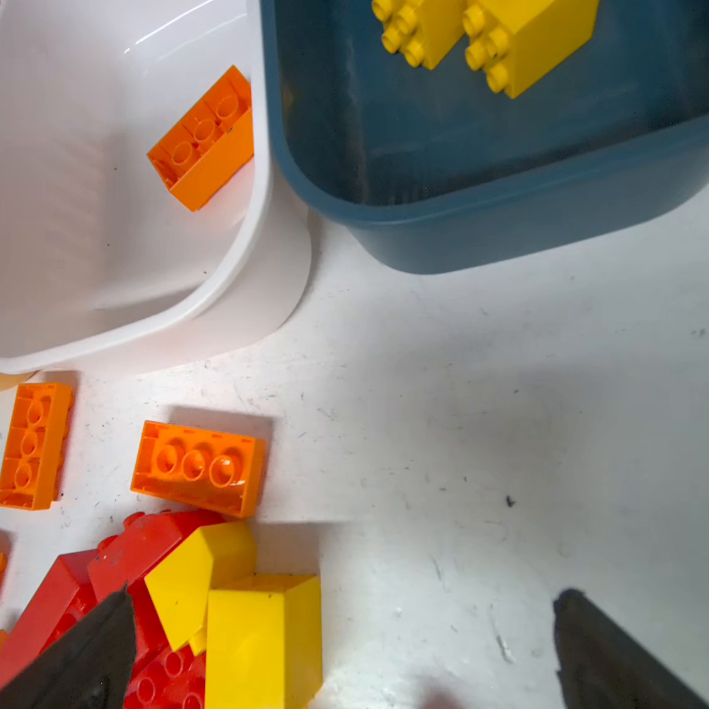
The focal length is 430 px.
How deep is the yellow brick seen at [265, 613] relative to the fingertips, in the gripper's pointing direction?
1.4 in
Need to align with the white tub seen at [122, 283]: what's my horizontal and vertical correction?
5.0 in to the left, 0.7 in up
If the end effector should aim straight at the yellow brick seen at [265, 613], what in-plane move is needed?
1.0 in to the left, 2.0 in down
how much further does the gripper need to advance to be level with the white tub
7.2 in
